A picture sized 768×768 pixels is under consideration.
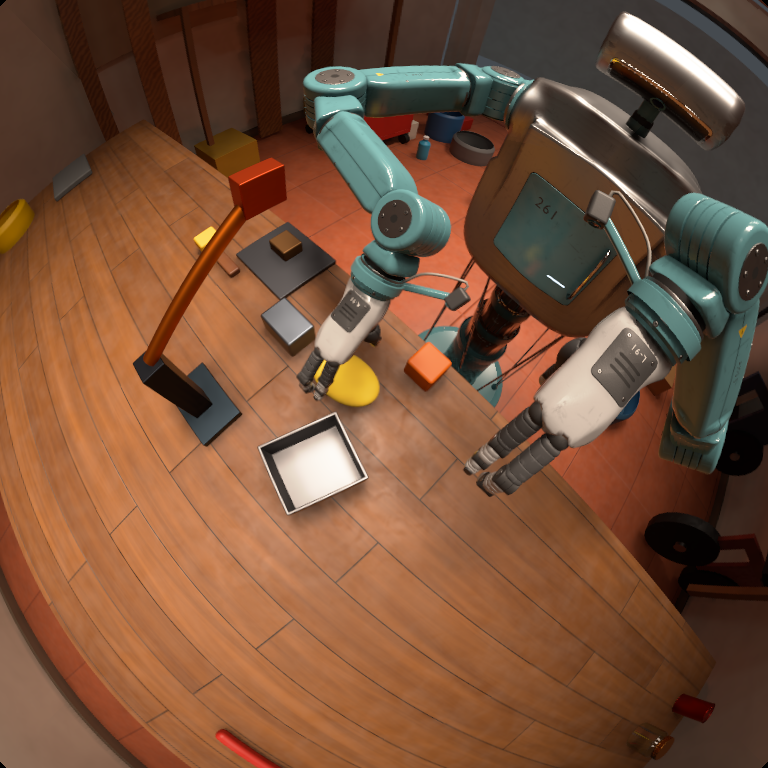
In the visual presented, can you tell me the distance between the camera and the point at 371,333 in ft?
1.254

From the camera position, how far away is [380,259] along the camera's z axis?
31.7cm

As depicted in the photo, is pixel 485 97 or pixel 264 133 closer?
pixel 485 97

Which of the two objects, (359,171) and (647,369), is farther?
(359,171)

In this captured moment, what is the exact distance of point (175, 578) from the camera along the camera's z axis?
0.415 meters

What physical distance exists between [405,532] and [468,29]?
16.958 ft

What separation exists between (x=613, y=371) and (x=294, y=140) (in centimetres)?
312.4

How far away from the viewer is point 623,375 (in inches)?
6.29

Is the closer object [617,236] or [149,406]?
[617,236]

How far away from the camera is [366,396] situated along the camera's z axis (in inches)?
20.92

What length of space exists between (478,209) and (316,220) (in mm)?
1598

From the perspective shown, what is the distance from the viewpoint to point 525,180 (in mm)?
448

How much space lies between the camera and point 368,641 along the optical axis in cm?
42.4

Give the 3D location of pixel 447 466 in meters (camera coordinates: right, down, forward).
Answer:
(0.111, 0.144, 0.546)

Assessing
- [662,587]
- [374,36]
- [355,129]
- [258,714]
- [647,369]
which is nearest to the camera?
[647,369]

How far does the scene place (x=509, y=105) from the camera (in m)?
0.370

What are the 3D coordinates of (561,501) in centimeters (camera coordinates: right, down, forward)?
(34.9, 23.1, 54.4)

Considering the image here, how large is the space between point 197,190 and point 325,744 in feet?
4.500

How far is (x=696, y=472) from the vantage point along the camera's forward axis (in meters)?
1.599

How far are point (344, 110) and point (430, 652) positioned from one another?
0.832 meters

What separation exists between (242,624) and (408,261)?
605 millimetres

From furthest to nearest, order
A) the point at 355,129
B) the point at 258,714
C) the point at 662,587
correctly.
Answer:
1. the point at 662,587
2. the point at 258,714
3. the point at 355,129

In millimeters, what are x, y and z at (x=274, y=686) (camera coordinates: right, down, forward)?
(-191, 528, 368)
